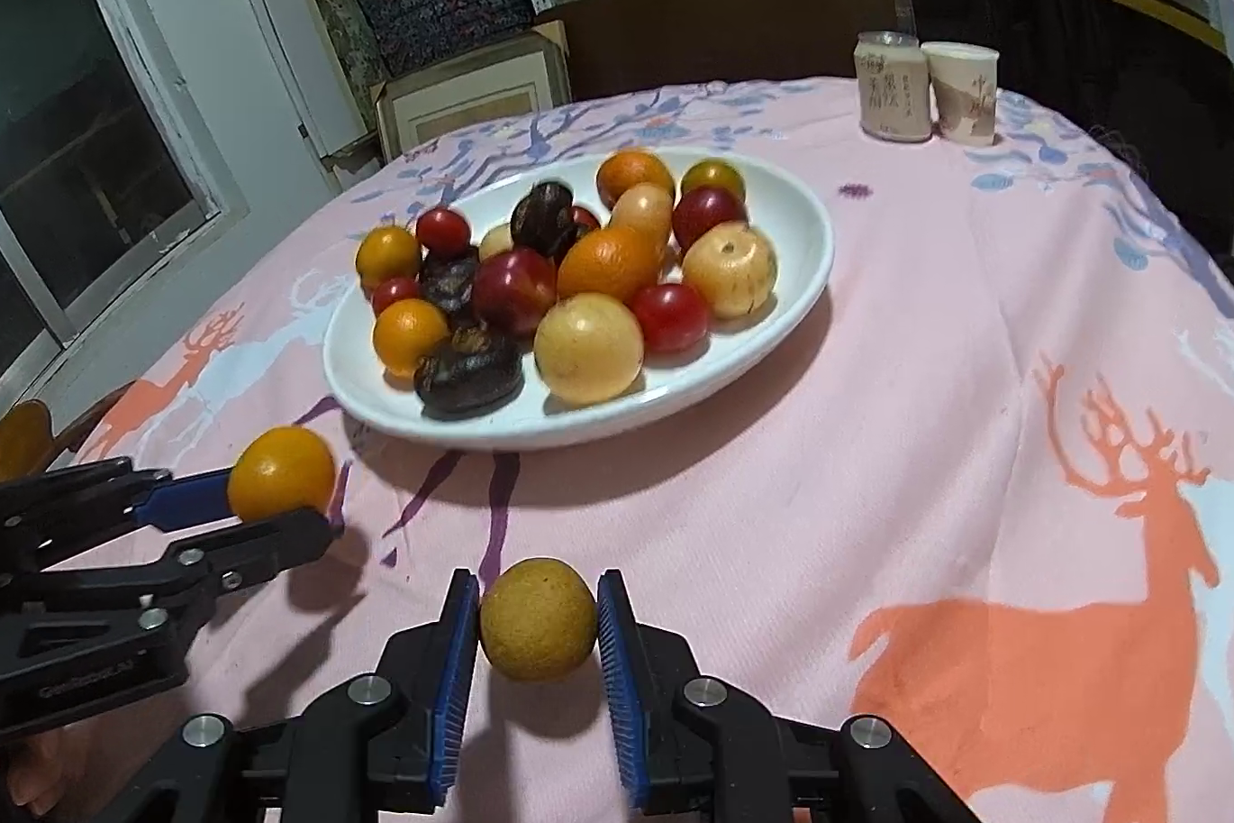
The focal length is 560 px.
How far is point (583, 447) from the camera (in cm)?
20.6
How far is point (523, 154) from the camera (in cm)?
51.9
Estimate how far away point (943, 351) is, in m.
0.178
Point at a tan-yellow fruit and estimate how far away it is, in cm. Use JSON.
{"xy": [539, 619], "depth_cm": 10.9}
